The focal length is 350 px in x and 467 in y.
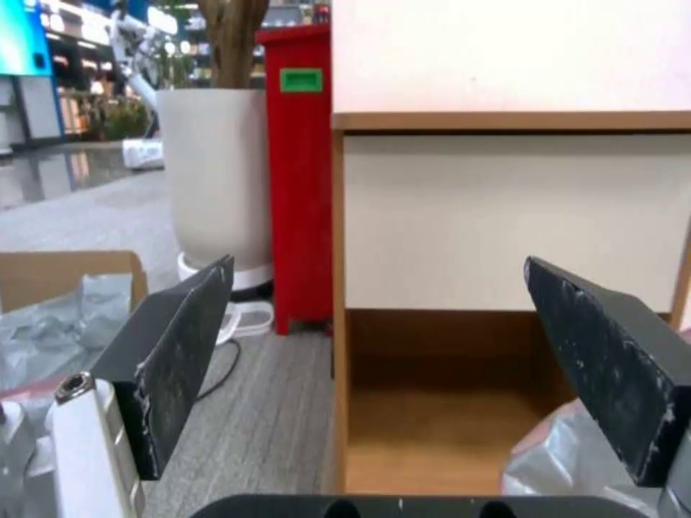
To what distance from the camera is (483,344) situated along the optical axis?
74.0 cm

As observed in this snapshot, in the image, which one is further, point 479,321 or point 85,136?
point 85,136

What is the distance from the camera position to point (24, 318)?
70.3cm

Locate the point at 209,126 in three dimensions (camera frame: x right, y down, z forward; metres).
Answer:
(-0.362, -0.263, 0.921)

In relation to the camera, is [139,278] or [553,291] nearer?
[553,291]

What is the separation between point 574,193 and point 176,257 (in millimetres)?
1463

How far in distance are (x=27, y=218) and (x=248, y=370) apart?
209.1 cm

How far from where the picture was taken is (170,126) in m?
0.945

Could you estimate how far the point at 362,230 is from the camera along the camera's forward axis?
381 mm

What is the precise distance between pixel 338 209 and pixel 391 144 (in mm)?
76

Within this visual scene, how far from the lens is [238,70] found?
100.8 cm

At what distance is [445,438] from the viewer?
1.812 feet

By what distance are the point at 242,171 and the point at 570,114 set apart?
817 millimetres

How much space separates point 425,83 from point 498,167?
363 millimetres

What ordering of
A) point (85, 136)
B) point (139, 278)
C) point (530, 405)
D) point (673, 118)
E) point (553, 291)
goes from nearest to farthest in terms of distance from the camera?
1. point (553, 291)
2. point (673, 118)
3. point (530, 405)
4. point (139, 278)
5. point (85, 136)

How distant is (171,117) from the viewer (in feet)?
3.072

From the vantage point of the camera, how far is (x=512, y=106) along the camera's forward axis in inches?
26.30

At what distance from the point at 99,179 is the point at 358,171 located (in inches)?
153.01

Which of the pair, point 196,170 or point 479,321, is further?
point 196,170

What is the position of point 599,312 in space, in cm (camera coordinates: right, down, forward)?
(6.5, 1.0, 9.0)

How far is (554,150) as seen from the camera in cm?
34.9

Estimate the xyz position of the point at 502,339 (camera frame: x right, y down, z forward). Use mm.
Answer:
(323, 125, 734)

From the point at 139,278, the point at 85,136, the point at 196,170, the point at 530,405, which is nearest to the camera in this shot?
the point at 530,405
